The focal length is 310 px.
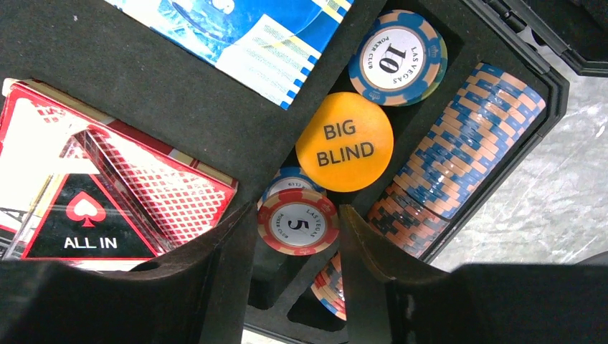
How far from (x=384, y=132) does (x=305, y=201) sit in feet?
0.161

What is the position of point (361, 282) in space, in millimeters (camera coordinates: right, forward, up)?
(14, 84, -30)

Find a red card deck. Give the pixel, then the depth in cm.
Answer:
(143, 179), 13.2 cm

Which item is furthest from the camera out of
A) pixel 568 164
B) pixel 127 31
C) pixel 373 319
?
pixel 568 164

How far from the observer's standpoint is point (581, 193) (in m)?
0.242

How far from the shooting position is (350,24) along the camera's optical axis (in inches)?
4.99

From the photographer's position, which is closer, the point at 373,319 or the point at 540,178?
the point at 373,319

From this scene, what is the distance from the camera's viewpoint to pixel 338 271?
16.6 centimetres

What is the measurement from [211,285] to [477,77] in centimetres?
13.6

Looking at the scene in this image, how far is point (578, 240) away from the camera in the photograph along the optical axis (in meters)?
0.262

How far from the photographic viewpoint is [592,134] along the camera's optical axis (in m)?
0.223

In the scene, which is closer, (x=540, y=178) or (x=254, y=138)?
(x=254, y=138)

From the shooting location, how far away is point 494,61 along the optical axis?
14.1cm

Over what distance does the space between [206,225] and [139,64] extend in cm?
7.4

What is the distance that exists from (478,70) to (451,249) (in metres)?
0.160

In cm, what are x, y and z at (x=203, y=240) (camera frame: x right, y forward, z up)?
(-3.3, 9.6, -2.2)

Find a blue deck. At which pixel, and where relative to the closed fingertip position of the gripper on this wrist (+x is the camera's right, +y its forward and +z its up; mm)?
[244,29], offset (-18, -38, 70)

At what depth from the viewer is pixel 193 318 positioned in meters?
0.069

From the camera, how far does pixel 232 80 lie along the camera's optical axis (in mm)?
129
